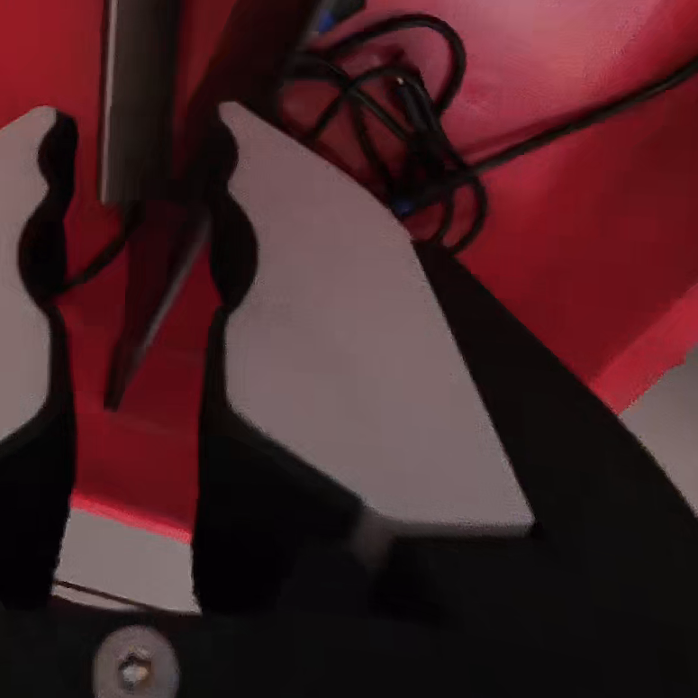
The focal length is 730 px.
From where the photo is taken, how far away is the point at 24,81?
7.95 inches

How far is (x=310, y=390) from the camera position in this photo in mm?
78

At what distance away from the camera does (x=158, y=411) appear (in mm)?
214

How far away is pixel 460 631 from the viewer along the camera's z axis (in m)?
0.07

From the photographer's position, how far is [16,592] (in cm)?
17.7

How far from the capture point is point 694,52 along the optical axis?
231 millimetres

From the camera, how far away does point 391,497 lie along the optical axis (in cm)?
7.2

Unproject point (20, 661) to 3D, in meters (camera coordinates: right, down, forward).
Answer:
(-0.023, 0.021, 0.052)

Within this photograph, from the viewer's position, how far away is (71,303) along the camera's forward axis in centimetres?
21.6

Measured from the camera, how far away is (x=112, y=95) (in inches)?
6.98
